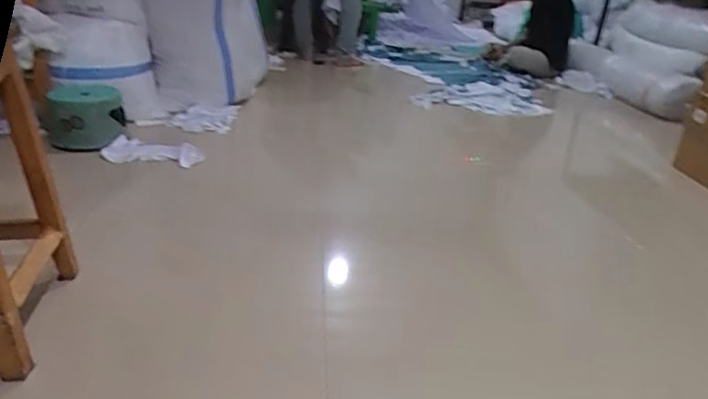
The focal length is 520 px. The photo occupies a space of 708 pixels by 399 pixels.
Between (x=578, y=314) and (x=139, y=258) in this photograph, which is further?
(x=578, y=314)

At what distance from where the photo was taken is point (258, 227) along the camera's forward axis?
1.527m

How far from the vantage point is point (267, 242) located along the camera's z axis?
1.545m

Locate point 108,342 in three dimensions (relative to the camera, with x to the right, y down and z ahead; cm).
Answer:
(-57.1, 33.3, 121.1)

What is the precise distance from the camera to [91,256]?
1275 millimetres

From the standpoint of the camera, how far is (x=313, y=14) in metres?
2.634

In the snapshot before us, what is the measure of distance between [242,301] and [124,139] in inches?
31.68

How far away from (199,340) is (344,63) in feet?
6.429

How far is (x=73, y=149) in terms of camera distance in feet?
5.088

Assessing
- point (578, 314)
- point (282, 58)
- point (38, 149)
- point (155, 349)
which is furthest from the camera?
point (282, 58)

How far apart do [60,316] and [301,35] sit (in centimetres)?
204.6

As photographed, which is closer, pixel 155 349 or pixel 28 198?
pixel 28 198

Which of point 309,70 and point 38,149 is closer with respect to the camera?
point 38,149

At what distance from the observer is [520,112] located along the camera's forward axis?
281.2 centimetres

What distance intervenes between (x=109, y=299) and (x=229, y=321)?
0.979 feet

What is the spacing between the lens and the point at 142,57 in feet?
6.000

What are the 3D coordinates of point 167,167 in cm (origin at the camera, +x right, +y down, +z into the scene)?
(-57.0, -9.9, 159.6)

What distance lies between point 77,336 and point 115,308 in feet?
0.317

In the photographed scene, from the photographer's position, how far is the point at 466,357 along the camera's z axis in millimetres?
1688

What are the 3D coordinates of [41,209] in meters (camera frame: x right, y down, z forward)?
(-0.582, 0.018, 0.970)

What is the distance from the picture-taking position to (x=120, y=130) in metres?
1.658

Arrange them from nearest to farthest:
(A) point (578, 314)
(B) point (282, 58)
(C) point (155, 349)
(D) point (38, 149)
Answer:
(D) point (38, 149), (C) point (155, 349), (A) point (578, 314), (B) point (282, 58)

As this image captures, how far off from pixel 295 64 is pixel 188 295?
1777 mm
